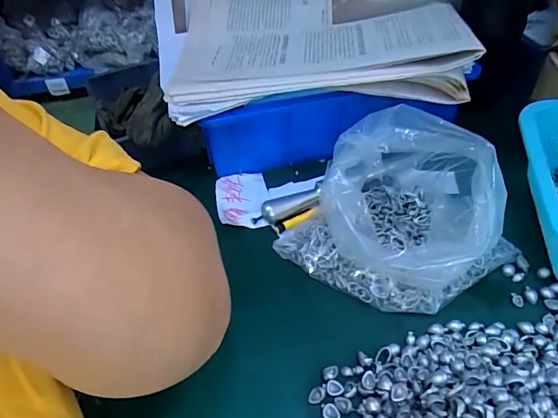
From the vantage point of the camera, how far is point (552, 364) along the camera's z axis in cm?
31.1

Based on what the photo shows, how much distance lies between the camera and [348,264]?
0.367 metres

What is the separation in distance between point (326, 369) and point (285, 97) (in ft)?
0.806

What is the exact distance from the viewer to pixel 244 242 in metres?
0.416

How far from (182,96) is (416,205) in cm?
23.8

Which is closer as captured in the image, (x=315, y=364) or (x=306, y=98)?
(x=315, y=364)

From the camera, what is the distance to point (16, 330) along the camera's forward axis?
11.8cm

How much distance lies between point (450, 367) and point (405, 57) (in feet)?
0.822

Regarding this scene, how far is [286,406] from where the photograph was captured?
0.308 meters

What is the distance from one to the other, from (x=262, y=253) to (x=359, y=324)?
0.110 meters

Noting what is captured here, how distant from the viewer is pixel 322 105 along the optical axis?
0.426 meters

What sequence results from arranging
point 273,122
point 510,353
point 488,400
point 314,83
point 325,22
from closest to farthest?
point 488,400 → point 510,353 → point 314,83 → point 273,122 → point 325,22

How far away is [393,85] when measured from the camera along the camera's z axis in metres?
0.398

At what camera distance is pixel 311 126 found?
0.458m

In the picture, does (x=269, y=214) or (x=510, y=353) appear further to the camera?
(x=269, y=214)

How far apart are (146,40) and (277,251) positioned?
2.234m

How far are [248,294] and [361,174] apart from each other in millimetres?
148

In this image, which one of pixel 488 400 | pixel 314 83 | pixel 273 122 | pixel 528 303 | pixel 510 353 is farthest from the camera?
pixel 273 122

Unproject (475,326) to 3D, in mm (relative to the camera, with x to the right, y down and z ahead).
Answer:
(150, 90, 339)

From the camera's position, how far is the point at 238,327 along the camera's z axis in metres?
0.350

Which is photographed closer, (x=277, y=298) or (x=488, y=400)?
(x=488, y=400)

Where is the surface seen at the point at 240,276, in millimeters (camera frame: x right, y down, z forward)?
(-33, 59, 392)

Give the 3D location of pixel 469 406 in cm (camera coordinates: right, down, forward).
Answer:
(11.5, 11.9, 26.8)
